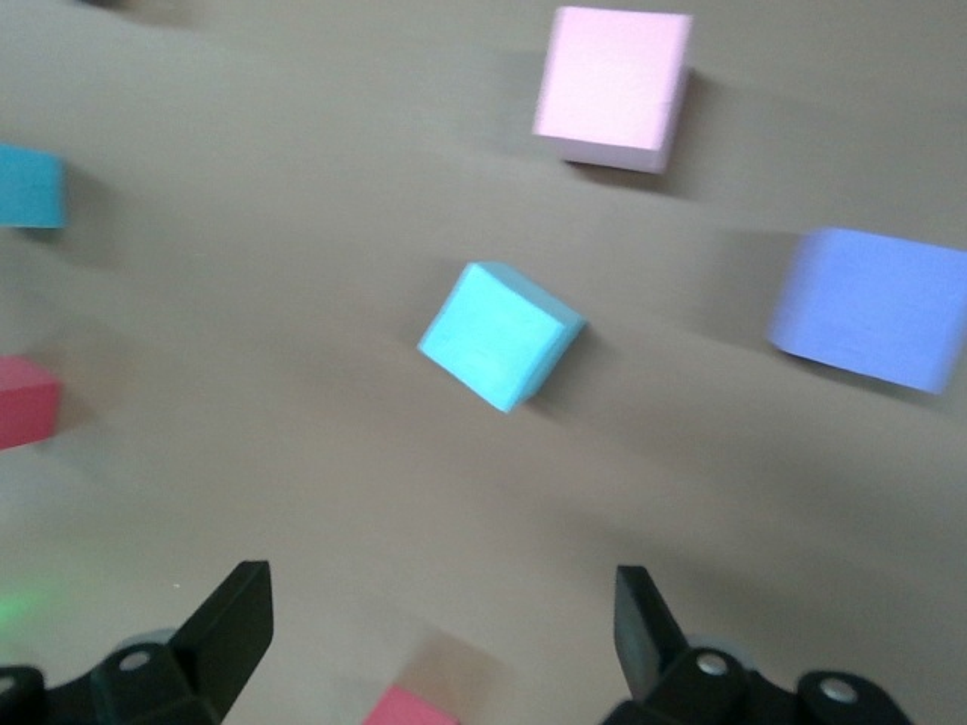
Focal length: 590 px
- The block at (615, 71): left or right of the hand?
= right
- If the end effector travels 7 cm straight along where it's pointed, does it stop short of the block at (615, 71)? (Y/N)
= Y
